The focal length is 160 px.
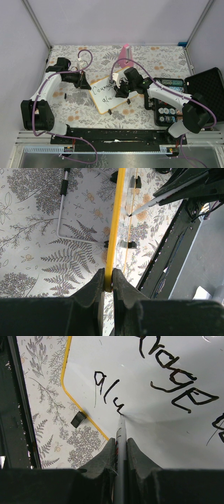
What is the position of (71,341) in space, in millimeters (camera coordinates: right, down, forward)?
(-47, -91, 187)

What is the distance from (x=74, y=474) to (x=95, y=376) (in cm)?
16.9

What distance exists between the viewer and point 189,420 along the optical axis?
0.449ft

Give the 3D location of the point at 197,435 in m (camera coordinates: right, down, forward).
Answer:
(0.079, 0.015, 0.139)

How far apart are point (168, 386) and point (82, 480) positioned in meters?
0.12

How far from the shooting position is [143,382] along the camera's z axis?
15.0 centimetres

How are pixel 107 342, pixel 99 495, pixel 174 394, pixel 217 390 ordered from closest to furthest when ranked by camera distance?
pixel 99 495 < pixel 217 390 < pixel 174 394 < pixel 107 342

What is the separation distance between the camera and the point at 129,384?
162mm

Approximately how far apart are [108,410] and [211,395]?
123mm

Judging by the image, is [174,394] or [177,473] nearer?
[177,473]

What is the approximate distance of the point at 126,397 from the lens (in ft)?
0.57

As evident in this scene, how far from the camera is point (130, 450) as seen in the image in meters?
0.11

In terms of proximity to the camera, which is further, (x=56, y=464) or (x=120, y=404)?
(x=56, y=464)

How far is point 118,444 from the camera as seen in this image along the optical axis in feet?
0.44

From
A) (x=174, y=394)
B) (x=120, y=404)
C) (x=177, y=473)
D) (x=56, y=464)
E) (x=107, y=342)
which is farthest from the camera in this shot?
(x=56, y=464)

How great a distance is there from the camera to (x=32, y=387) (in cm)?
29.4

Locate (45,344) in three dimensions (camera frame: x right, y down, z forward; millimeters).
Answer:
(-119, -136, 291)

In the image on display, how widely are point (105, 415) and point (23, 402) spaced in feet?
0.57

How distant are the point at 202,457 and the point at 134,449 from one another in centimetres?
8.1

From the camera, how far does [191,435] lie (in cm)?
14.3

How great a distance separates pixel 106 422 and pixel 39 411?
0.464 feet

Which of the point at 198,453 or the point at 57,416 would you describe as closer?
the point at 198,453

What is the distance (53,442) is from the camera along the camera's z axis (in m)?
0.29
